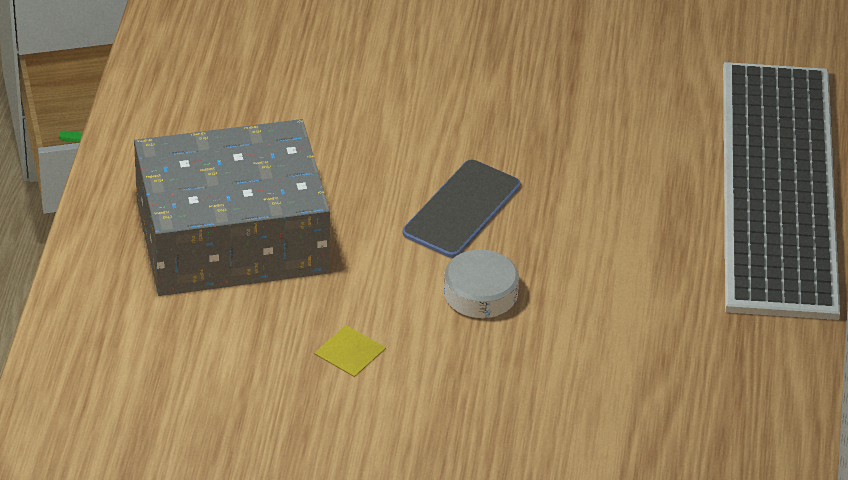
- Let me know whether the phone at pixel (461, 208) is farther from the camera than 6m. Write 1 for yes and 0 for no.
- 0
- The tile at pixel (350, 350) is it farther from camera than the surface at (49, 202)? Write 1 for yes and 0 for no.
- 0
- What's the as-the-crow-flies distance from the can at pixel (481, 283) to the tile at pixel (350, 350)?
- Estimated: 0.17m.
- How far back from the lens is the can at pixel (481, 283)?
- About 3.45m.
